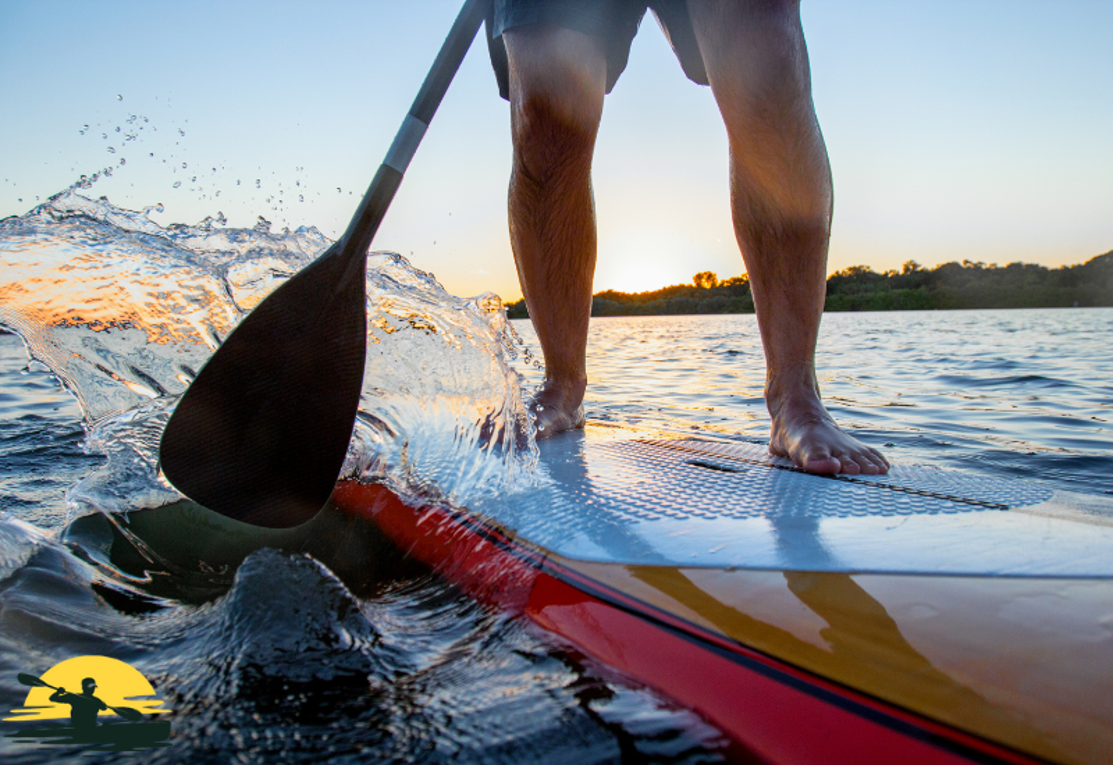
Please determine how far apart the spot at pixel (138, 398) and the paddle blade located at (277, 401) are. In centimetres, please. 47 centimeters
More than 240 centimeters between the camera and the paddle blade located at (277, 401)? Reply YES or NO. NO
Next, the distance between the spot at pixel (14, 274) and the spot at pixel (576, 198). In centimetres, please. 91 centimeters
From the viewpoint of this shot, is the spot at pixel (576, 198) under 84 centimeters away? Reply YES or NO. NO
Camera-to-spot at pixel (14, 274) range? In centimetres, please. 120 centimeters
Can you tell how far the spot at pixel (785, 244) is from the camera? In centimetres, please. 132 centimeters
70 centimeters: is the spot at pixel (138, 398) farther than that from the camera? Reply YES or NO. YES
